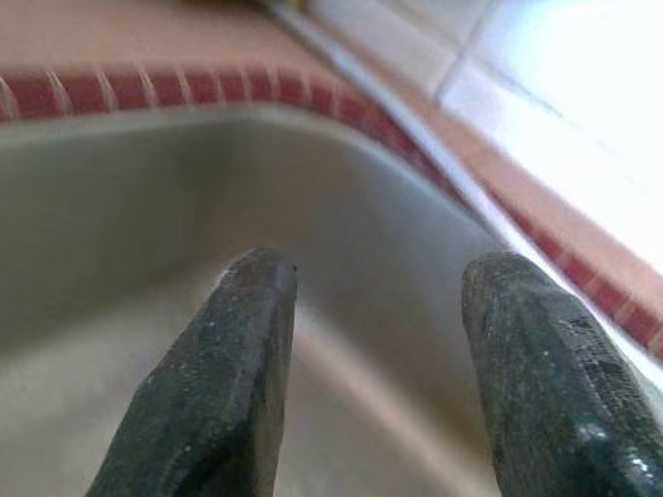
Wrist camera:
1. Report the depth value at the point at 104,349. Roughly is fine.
29 cm.
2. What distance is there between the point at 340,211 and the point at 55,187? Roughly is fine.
15 cm.
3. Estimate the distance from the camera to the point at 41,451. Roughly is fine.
25 cm.
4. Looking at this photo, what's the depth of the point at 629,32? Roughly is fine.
29 cm.
